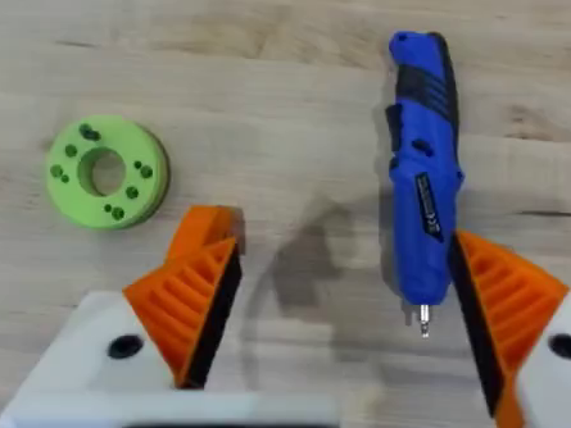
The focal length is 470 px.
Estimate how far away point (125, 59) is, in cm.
38.3
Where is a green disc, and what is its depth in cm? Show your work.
Position in the image: (100, 136)
Edge pixels: (45, 172), (167, 172)
Apparent span = 167 - 45 = 122 px
True span ≈ 9.2 cm
Distance = focal length * true span / apparent span = 470 * 9.2 / 122 = 35.4 cm
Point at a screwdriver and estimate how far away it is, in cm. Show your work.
Position in the image: (422, 113)
Edge pixels: (417, 33), (434, 305)
Apparent span = sqrt((434 - 417)^2 + (305 - 33)^2) = 273 px
True span ≈ 20.1 cm
Distance = focal length * true span / apparent span = 470 * 20.1 / 273 = 34.6 cm
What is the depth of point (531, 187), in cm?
37.9
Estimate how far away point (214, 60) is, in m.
0.383
